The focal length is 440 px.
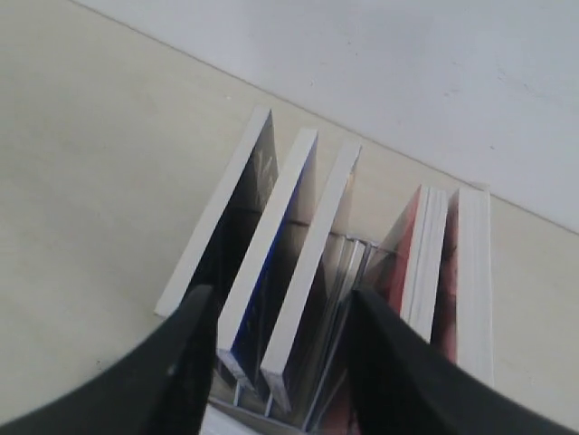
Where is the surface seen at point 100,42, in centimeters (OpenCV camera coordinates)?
(-25.2, -21.1, 60.8)

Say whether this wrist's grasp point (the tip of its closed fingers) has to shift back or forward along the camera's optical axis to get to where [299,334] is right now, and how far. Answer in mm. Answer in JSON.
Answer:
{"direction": "forward", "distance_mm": 120}

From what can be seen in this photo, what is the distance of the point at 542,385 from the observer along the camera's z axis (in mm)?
406

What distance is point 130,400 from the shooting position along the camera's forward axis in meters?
0.066

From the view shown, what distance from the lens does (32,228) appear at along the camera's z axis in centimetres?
47.0

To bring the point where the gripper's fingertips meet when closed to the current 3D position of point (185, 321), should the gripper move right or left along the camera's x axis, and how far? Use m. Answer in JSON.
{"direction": "left", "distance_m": 0.021}

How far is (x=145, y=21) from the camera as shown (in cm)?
59.0

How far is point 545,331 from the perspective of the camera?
0.430 metres

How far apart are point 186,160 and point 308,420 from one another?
0.981 ft

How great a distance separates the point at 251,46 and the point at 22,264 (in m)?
0.336

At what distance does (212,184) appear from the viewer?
1.645 ft

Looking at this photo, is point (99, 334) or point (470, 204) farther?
point (99, 334)

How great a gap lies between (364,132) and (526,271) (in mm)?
229

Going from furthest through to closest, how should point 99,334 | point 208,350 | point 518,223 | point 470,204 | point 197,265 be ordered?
1. point 518,223
2. point 99,334
3. point 470,204
4. point 197,265
5. point 208,350

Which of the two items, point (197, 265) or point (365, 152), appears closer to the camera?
point (197, 265)

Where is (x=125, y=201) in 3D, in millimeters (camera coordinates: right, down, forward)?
(-177, 3, 488)

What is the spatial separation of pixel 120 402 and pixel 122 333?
39.0 cm

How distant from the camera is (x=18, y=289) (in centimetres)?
43.9

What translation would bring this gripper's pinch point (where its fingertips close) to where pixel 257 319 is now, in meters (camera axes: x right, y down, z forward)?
(-0.016, 0.035, 0.128)

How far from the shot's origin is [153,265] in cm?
45.3

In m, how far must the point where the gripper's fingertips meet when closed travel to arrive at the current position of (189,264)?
0.121

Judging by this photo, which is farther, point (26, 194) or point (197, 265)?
point (26, 194)

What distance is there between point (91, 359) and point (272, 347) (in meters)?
0.272

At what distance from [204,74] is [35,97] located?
209 mm

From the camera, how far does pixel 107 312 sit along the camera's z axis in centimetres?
43.0

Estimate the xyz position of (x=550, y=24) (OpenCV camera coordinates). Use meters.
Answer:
(0.193, -0.127, 0.330)

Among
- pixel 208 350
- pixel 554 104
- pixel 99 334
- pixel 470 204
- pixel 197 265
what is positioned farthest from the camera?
pixel 99 334
